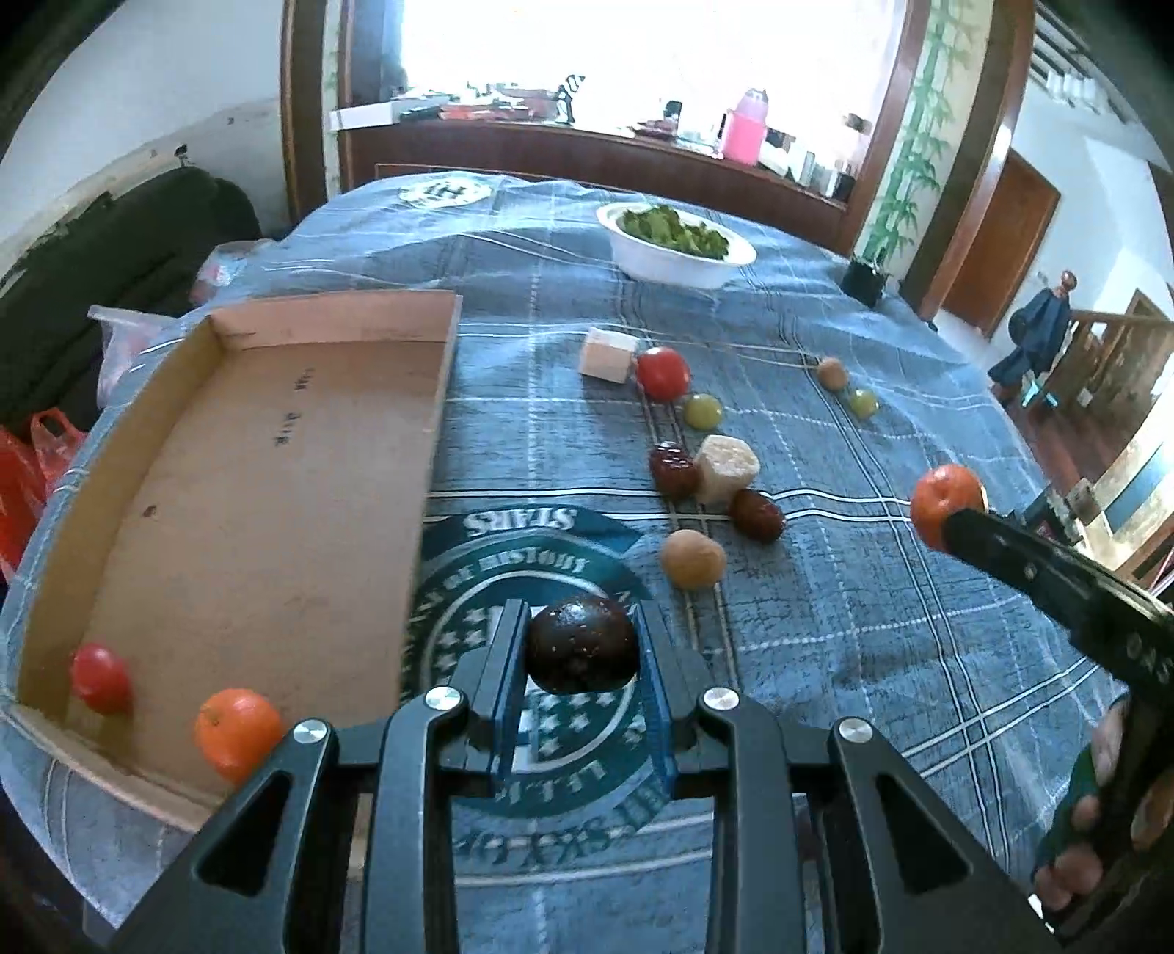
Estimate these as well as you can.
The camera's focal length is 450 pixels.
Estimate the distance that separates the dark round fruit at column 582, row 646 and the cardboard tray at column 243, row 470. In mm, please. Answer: roughly 203 mm
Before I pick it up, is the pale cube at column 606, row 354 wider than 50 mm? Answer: no
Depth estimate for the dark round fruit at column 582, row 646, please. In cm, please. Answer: roughly 10.6 cm
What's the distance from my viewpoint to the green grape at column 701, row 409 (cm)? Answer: roughly 25.1 cm
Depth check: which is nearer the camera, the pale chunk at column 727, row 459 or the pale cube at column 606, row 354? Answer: the pale chunk
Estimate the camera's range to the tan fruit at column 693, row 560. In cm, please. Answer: roughly 18.0 cm
